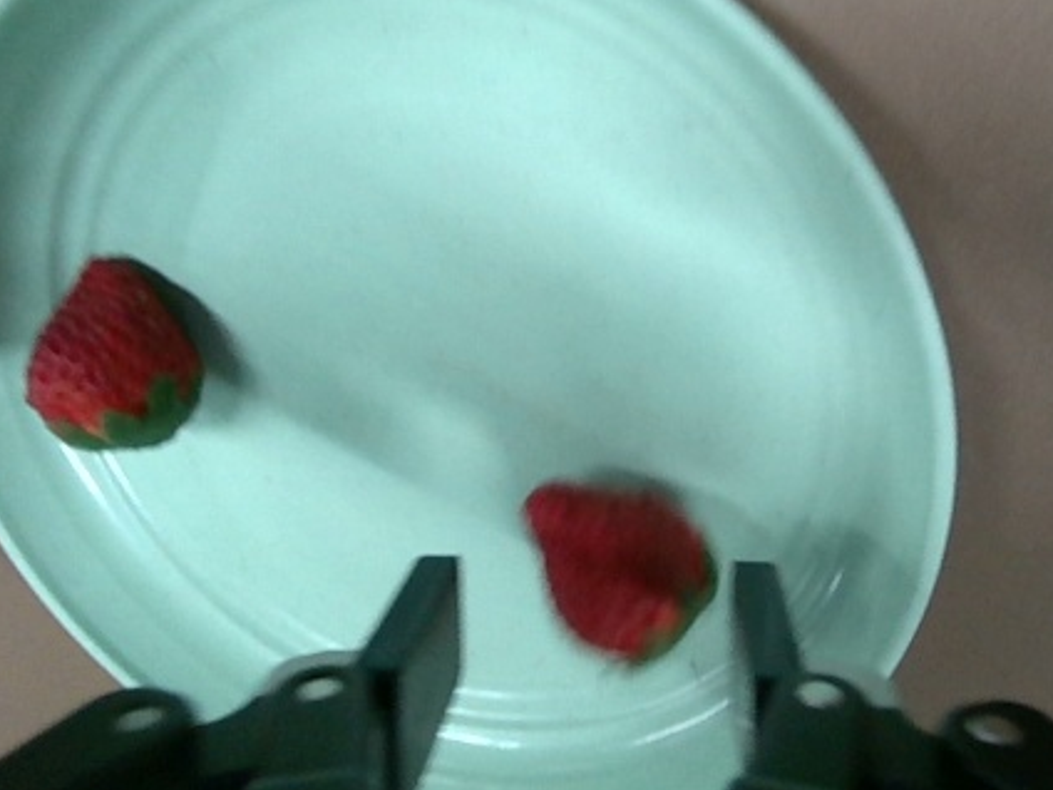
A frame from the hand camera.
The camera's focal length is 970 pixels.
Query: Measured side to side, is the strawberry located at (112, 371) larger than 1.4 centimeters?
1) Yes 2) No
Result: 1
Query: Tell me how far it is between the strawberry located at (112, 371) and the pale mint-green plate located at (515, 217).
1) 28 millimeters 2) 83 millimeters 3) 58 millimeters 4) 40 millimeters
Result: 2
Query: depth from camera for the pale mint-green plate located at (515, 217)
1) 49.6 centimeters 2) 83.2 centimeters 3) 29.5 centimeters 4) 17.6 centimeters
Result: 4
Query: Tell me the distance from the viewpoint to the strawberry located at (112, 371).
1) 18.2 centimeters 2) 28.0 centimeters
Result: 1
